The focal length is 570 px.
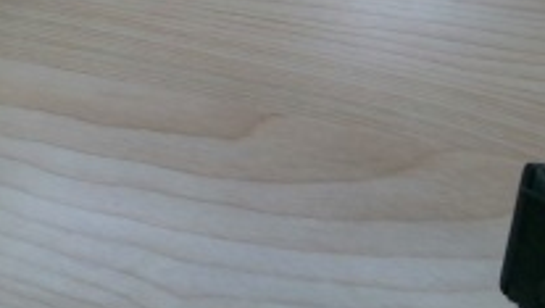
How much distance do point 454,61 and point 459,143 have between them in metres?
0.033

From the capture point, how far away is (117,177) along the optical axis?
0.176m

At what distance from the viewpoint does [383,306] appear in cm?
16.3

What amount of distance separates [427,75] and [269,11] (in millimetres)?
60

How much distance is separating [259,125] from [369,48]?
5.1 centimetres

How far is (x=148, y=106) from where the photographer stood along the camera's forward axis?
0.190m

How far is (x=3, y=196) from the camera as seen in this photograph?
6.66 inches

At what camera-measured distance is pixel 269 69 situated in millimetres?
202

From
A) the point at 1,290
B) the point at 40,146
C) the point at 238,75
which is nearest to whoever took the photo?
the point at 1,290

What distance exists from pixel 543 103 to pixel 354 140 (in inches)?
2.51

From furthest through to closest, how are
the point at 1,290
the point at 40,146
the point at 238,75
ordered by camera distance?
the point at 238,75, the point at 40,146, the point at 1,290

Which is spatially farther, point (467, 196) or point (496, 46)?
point (496, 46)

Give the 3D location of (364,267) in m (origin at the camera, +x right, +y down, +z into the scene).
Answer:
(0.025, 0.032, 0.168)

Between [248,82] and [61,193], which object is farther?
[248,82]

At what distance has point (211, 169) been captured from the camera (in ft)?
0.591

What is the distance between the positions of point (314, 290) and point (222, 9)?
4.34 inches

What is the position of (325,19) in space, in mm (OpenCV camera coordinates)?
(18, -49, 215)

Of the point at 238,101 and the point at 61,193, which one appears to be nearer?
the point at 61,193

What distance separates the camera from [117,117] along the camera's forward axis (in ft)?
0.614

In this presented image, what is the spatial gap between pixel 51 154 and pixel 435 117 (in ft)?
0.411

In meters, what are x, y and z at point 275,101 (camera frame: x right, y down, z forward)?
(0.000, -0.018, 0.195)

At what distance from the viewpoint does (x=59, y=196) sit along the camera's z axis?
0.171 m

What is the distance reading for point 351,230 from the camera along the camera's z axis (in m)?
0.174
